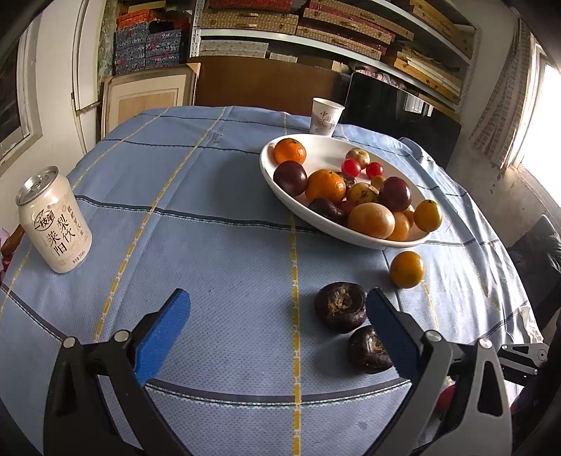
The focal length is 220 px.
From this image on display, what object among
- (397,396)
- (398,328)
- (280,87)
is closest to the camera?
(398,328)

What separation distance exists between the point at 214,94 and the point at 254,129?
0.884 metres

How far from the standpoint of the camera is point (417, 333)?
0.066 meters

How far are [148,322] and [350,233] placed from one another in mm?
166

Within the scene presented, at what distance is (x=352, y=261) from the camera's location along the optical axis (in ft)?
0.692

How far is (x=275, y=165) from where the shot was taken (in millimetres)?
281

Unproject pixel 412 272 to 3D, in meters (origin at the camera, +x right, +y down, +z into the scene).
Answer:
(0.128, 0.039, 0.174)

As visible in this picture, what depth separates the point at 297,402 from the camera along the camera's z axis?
113 millimetres

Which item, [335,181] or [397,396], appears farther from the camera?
[335,181]

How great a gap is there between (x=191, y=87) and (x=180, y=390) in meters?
1.284

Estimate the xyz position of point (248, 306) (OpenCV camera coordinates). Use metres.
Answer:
(-0.023, 0.058, 0.161)

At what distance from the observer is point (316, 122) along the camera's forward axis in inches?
16.86

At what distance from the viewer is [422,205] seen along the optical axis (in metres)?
0.205

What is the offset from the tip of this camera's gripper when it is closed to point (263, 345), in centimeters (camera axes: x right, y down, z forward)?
(-1.0, 4.8, 1.1)

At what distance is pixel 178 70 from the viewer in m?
0.860

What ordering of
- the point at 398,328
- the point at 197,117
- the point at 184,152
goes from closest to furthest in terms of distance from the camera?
the point at 398,328
the point at 184,152
the point at 197,117

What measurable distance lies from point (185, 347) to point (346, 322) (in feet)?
0.392

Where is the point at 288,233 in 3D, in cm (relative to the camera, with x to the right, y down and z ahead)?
(1.1, 0.2, 22.2)

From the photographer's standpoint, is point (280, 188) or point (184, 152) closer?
point (280, 188)

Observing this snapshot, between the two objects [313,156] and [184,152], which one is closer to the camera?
[184,152]

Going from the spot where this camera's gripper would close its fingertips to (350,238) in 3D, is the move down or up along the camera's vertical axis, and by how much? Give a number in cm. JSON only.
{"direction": "up", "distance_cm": 2.8}

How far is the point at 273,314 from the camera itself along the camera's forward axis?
0.160m

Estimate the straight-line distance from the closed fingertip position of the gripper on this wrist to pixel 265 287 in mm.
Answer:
48

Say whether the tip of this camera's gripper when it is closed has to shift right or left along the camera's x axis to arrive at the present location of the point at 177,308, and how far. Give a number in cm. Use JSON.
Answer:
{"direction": "left", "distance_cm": 4.9}

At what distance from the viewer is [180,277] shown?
166 millimetres

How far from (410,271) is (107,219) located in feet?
1.059

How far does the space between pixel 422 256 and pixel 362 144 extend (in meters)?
0.352
